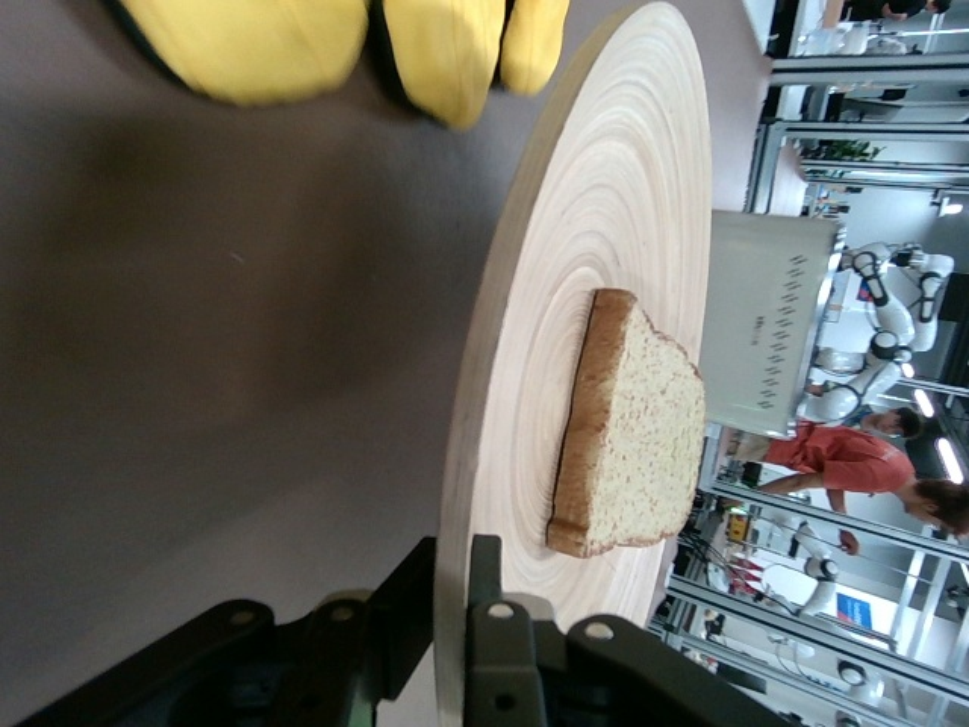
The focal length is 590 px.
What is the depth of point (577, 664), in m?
0.107
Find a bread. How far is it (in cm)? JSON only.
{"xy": [636, 432], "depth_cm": 25.3}
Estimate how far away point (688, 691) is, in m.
0.095
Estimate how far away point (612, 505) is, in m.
0.245
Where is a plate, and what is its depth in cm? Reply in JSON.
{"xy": [606, 258], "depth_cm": 23.6}
